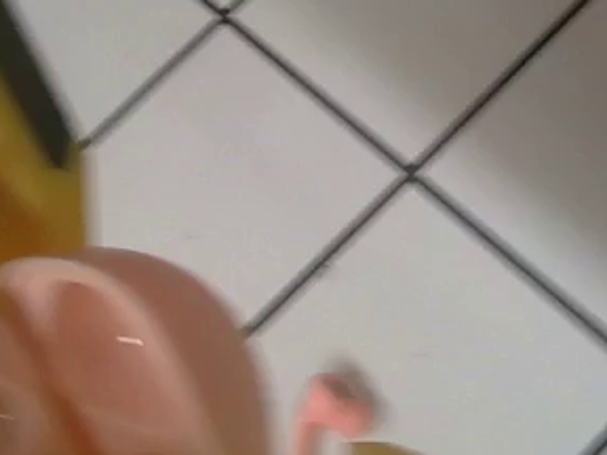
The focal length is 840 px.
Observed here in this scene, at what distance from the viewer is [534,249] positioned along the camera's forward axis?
270mm

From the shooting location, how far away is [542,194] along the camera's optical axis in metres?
0.28

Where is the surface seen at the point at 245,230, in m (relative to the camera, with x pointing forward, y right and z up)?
(0.291, -0.021, -0.001)

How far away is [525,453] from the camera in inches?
9.90

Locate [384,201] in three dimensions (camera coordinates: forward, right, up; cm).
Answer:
(28.5, 2.7, 0.9)

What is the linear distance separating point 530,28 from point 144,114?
14.5 cm

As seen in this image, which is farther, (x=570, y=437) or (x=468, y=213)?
(x=468, y=213)

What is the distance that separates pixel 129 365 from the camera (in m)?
0.08

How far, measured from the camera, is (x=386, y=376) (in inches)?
10.48

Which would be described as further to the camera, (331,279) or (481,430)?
(331,279)

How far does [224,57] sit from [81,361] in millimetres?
244

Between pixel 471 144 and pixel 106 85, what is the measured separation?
0.14 meters

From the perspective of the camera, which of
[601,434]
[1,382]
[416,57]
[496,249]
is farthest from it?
[416,57]

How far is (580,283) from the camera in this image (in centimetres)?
26.4

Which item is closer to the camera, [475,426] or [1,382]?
[1,382]

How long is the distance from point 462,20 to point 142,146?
0.13m

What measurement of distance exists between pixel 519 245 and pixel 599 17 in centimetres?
8.8

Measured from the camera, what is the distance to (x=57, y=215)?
95 millimetres

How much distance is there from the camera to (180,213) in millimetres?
298

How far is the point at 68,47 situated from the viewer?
331 millimetres

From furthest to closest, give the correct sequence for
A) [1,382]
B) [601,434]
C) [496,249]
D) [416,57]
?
[416,57] → [496,249] → [601,434] → [1,382]

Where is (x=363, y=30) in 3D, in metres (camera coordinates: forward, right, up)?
(0.307, 0.022, 0.073)
